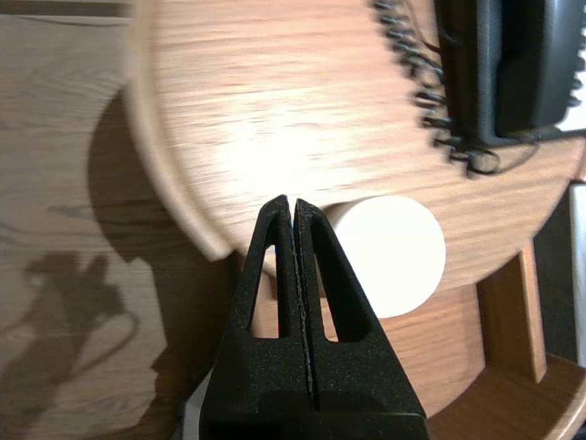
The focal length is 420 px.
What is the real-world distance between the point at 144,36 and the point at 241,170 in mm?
114

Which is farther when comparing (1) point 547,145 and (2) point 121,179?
(2) point 121,179

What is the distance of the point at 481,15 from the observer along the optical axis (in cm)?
29.7

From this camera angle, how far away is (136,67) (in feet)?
0.925

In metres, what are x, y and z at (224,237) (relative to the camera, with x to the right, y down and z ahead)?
(-0.050, 0.013, 0.303)

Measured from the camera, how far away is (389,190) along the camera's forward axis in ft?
1.116

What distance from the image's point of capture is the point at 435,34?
0.340m

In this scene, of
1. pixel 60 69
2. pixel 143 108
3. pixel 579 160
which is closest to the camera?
pixel 143 108

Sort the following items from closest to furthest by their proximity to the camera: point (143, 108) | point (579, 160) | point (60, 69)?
point (143, 108) → point (579, 160) → point (60, 69)

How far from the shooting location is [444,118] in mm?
350

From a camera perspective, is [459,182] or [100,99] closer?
[459,182]

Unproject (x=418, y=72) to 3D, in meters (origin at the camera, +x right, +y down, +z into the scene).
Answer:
(0.099, -0.117, 0.347)

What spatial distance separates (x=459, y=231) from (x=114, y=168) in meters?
0.689

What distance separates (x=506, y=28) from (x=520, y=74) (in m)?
0.032

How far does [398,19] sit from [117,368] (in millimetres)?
799

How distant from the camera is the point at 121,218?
827mm

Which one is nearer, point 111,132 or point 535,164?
point 535,164

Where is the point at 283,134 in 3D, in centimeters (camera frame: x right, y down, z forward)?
(-0.8, -6.5, 32.3)

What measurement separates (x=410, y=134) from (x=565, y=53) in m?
0.108

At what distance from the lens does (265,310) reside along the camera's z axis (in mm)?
355

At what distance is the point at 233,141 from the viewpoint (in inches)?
12.26

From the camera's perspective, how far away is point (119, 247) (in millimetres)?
829

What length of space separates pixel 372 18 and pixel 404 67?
1.80 inches
